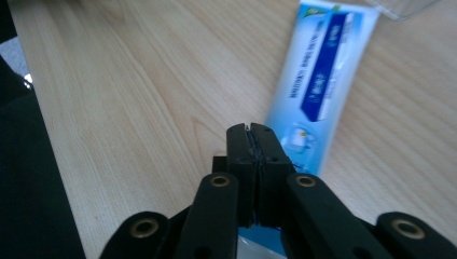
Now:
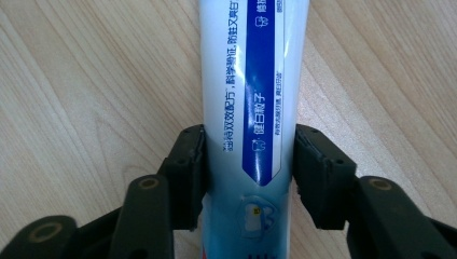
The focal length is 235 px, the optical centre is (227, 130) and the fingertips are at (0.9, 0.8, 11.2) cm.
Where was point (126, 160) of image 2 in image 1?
[215, 147]
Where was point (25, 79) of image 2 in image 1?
[148, 100]
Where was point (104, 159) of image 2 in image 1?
[198, 147]
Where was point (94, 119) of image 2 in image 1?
[192, 121]
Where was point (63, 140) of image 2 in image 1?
[168, 137]
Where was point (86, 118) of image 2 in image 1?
[187, 120]
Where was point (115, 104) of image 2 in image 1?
[209, 110]
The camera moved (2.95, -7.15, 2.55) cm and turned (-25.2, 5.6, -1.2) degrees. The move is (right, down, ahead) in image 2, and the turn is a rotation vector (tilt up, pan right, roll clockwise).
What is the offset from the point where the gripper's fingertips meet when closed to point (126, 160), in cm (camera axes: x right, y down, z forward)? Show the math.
In image 1: (215, 147)
Lens distortion: small
Corrected for the turn = (215, 147) rotated by (25.2, -5.6, 1.2) degrees = (191, 38)
Shift in y = 38 - 160 = -122 px
Pixels from centre = 38 - 130 = -92 px
Depth = (focal length × move down - pixels from centre × move ahead) / shift = (235 × (-7.15) - (-92) × 2.55) / (-122) = (-1680.25 - (-234.6)) / (-122) = -1445.65 / (-122) = 11.8 cm
Right of the camera = (x - centre x) × depth / focal length = (126 - 227) × 11.8 / 235 = -5.1 cm
Down from the camera = (y - centre y) × depth / focal length = (160 - 130) × 11.8 / 235 = 1.5 cm
Offset = (right, down, depth) - fingertips = (-5.1, 1.5, 11.8) - (0.9, 0.8, 11.2) = (-6.0, 0.7, 0.6) cm
Between the fingers? no
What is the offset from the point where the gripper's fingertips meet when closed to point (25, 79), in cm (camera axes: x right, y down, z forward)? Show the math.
In image 1: (148, 100)
Lens distortion: small
Corrected for the turn = (148, 100) rotated by (25.2, -5.6, 1.2) degrees = (106, -26)
Shift in y = -26 - 79 = -105 px
Pixels from centre = -26 - 130 = -156 px
Depth = (focal length × move down - pixels from centre × move ahead) / shift = (235 × (-7.15) - (-156) × 2.55) / (-105) = (-1680.25 - (-397.8)) / (-105) = -1282.45 / (-105) = 12.2 cm
Right of the camera = (x - centre x) × depth / focal length = (25 - 227) × 12.2 / 235 = -10.5 cm
Down from the camera = (y - centre y) × depth / focal length = (79 - 130) × 12.2 / 235 = -2.6 cm
Offset = (right, down, depth) - fingertips = (-10.5, -2.6, 12.2) - (0.9, 0.8, 11.2) = (-11.4, -3.4, 1.0) cm
Between the fingers? no
